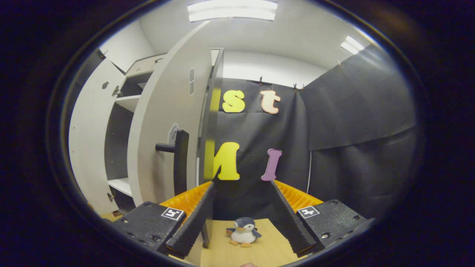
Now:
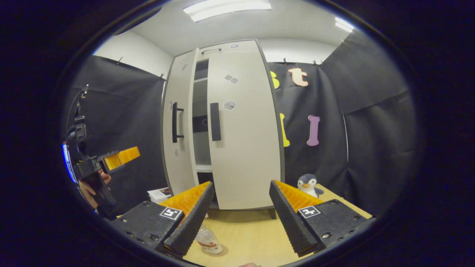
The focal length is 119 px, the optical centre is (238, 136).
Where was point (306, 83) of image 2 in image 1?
[276, 110]
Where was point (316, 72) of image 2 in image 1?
[293, 97]
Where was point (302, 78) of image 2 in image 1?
[274, 103]
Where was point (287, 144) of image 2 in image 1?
[236, 177]
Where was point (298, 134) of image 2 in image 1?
[252, 168]
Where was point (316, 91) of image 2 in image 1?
[285, 120]
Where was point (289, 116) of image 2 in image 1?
[246, 147]
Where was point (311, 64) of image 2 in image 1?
[290, 87]
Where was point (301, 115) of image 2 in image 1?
[260, 148]
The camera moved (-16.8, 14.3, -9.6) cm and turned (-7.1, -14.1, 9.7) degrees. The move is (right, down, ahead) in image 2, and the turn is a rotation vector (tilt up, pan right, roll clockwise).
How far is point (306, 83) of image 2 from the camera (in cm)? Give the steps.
In image 1: (276, 110)
Lens distortion: too large to triangulate
Depth ~ 86.3 cm
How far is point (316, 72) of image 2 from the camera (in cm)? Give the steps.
In image 1: (293, 97)
Lens distortion: too large to triangulate
Depth ~ 83.1 cm
